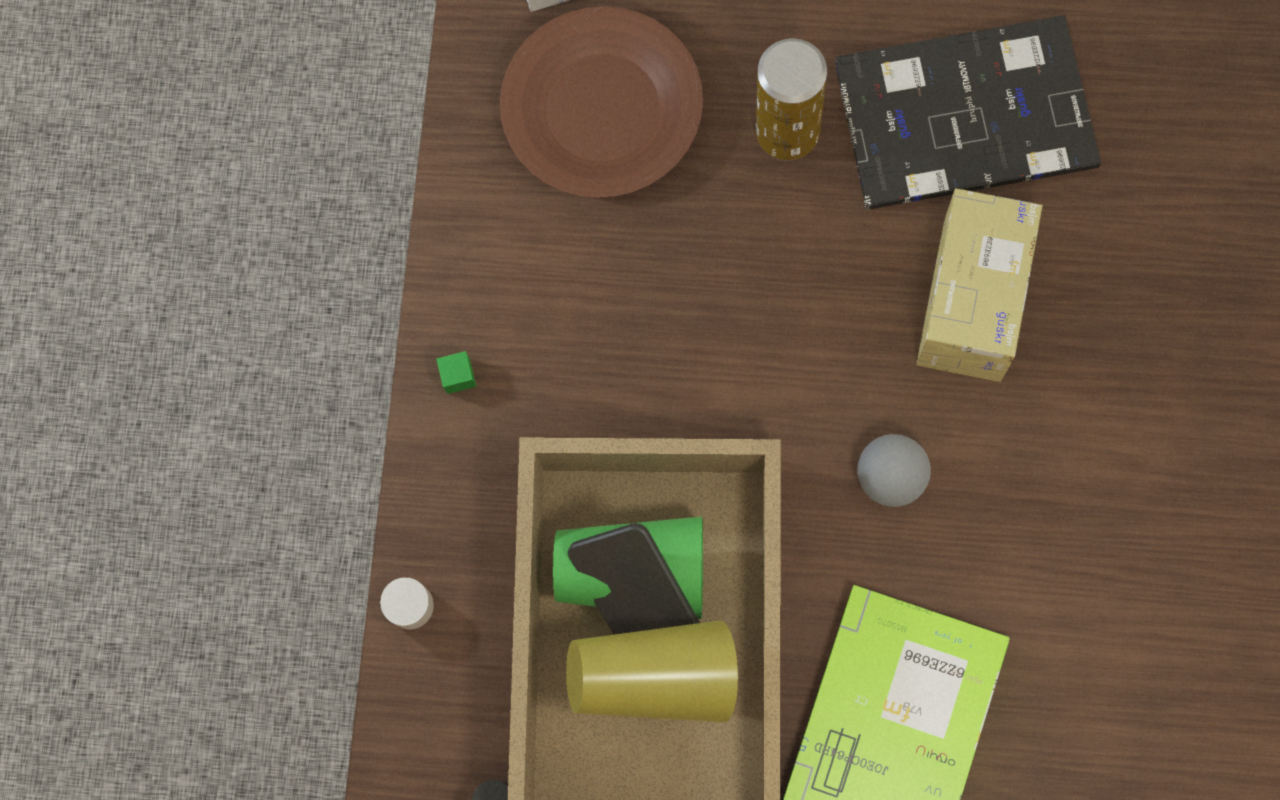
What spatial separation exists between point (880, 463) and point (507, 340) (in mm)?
323

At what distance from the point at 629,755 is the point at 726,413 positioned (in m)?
0.283

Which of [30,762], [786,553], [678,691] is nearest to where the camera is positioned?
[678,691]

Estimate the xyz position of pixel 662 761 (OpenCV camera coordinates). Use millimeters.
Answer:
(17, 280, 1484)

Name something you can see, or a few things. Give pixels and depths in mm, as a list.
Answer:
- cylinder (407, 603): 1497 mm
- can (790, 98): 1466 mm

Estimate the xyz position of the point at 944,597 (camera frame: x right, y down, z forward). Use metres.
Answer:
(0.239, 0.155, 1.505)

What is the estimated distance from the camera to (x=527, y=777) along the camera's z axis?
4.709ft

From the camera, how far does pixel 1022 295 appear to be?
1.474 meters

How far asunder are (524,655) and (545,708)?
80mm

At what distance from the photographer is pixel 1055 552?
1509 mm

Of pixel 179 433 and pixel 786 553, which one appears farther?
pixel 179 433

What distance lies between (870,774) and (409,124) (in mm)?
1346

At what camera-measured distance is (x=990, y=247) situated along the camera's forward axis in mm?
1484

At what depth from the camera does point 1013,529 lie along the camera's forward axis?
4.970ft

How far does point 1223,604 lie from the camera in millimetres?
1493

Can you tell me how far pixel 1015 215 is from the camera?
4.884 ft

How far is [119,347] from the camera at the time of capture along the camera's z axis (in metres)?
2.476

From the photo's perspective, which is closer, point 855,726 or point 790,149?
point 855,726
